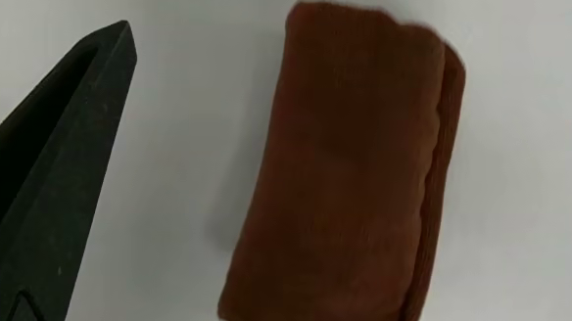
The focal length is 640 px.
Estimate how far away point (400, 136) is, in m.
0.230
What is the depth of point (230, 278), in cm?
23.0
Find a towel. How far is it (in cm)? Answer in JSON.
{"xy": [345, 178], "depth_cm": 22.6}
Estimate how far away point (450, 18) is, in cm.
29.6
